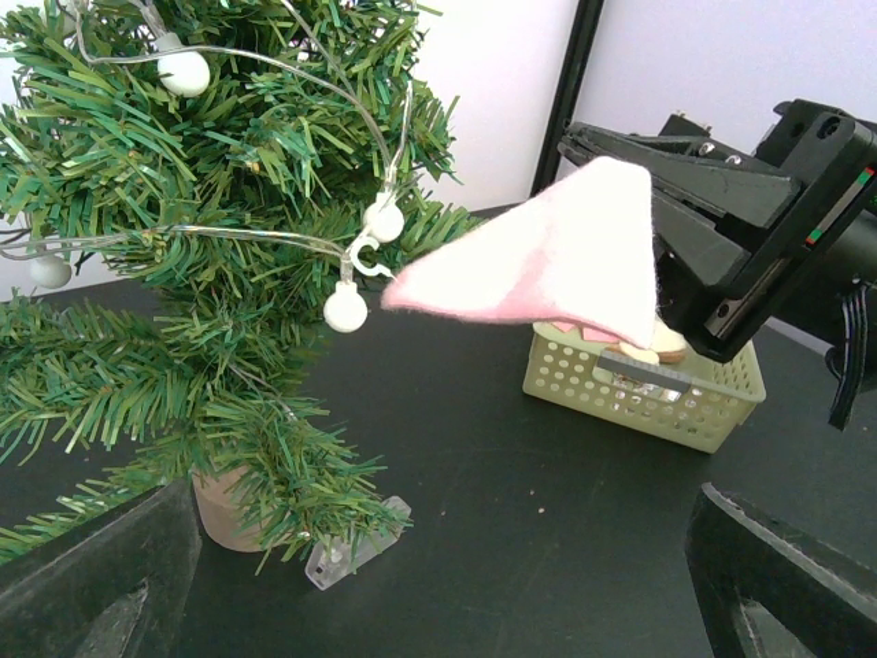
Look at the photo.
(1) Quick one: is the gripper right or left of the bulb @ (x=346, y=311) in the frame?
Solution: right
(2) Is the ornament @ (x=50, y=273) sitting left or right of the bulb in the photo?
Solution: left
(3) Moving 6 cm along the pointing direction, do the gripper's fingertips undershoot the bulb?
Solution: Yes
